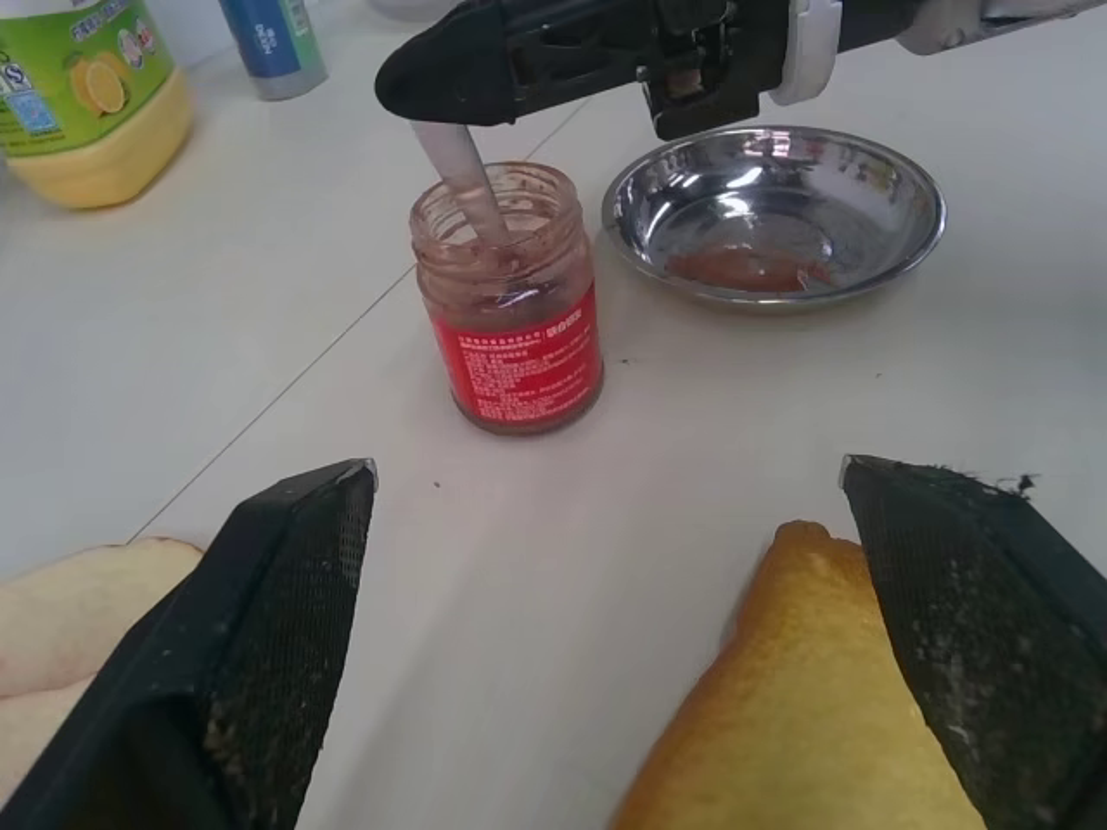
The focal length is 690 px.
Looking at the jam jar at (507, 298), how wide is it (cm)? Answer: About 5.4cm across.
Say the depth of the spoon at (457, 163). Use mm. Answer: It's 193mm away.
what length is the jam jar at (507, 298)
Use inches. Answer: around 3.6in
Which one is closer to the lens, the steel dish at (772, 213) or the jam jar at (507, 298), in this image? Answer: The jam jar, it seems.
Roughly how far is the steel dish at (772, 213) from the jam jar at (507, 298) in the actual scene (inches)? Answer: It comes to 7.0in.
